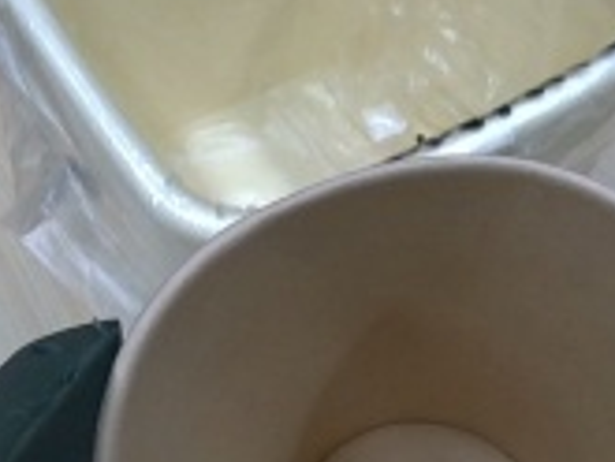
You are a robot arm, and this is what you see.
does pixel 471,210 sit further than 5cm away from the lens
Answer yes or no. yes
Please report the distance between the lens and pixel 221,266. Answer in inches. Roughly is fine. It's 3in away.
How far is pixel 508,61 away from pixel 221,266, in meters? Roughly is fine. About 0.23m, straight-line.
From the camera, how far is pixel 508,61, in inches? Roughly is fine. Close to 12in.
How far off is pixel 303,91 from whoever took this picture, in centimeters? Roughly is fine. I'd estimate 37cm.
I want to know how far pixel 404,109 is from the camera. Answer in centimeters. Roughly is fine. It's about 36cm away.
